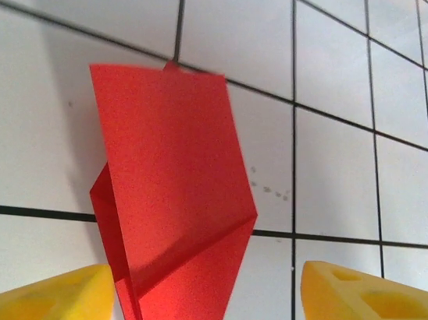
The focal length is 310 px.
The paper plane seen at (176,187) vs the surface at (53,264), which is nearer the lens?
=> the surface at (53,264)
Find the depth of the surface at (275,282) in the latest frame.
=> 20.2 centimetres
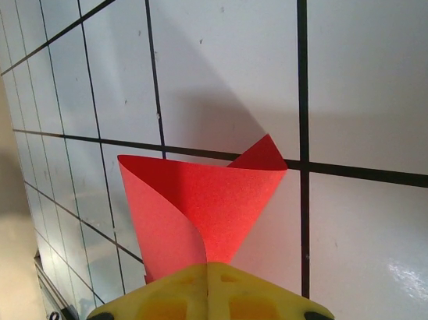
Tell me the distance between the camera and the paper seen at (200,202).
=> 12.3 centimetres
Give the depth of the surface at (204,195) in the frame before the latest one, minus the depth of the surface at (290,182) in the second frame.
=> 4.7 centimetres
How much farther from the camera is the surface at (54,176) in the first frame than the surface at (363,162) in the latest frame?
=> 3.9 centimetres
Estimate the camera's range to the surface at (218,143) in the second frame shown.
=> 15.8 centimetres
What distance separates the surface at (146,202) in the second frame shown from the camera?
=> 13.3 centimetres
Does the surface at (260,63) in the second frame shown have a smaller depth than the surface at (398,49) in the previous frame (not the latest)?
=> yes
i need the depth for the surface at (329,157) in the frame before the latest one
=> 25.2 centimetres
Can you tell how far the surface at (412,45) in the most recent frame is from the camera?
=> 9.1 centimetres
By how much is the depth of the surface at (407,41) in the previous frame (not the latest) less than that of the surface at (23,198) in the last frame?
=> 29.9 centimetres
